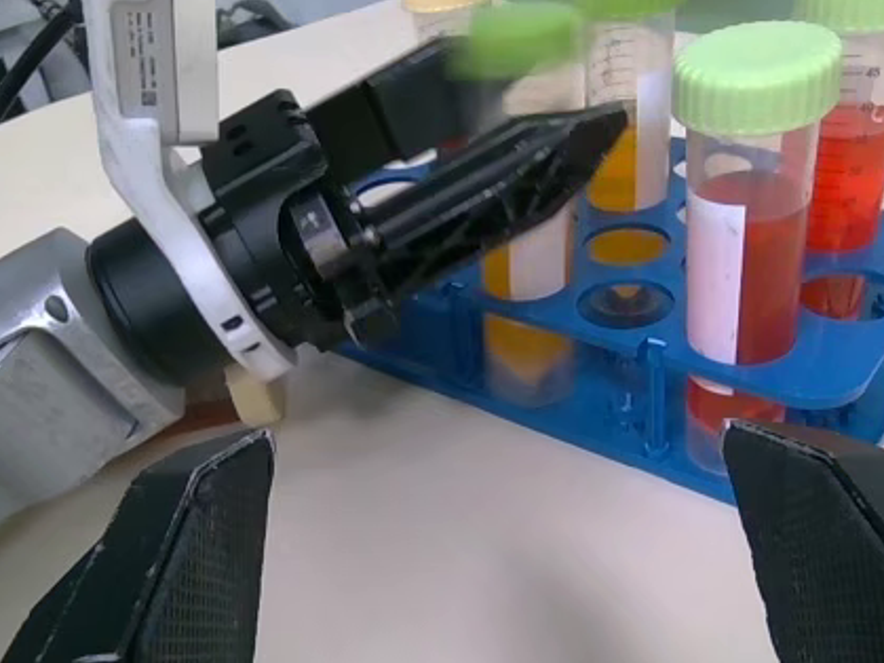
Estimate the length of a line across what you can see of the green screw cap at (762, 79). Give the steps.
Actual span: about 3.1 cm
Edges: (676, 79), (838, 79)
Apparent span = 838 - 676 = 162 px
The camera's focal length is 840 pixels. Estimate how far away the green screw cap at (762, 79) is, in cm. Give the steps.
Depth = focal length * actual span / apparent span = 840 * 3.1 / 162 = 16.1 cm
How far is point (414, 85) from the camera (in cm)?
22.9
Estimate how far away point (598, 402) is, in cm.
26.6
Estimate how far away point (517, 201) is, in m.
0.208
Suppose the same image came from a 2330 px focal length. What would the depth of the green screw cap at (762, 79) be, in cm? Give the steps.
Depth = focal length * actual span / apparent span = 2330 * 3.1 / 162 = 44.6 cm
